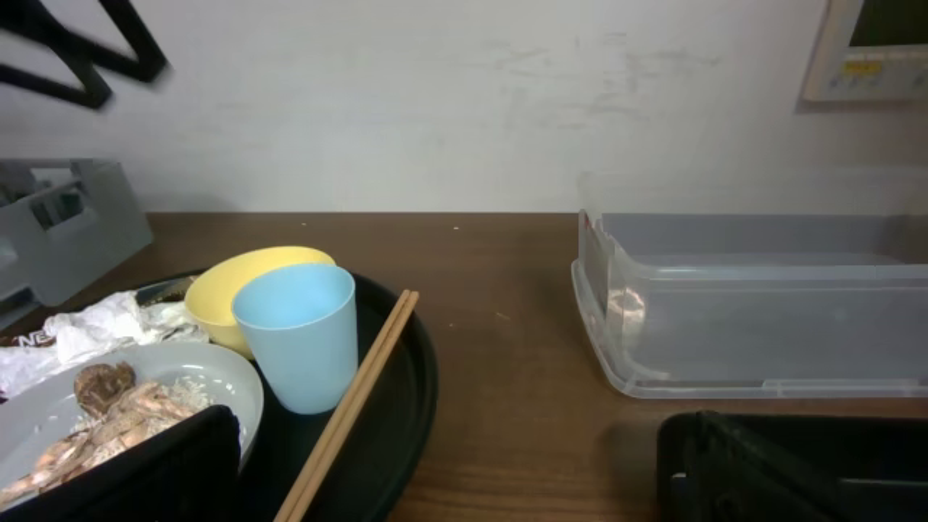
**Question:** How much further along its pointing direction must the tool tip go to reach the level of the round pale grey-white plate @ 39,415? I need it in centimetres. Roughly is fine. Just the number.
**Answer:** 17

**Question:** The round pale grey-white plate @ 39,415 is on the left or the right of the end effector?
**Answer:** left

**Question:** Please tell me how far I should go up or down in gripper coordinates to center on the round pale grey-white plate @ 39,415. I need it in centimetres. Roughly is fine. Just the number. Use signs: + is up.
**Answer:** -16

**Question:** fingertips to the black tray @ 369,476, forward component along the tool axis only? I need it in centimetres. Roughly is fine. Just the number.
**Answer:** 13

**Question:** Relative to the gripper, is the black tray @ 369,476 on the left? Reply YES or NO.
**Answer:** YES

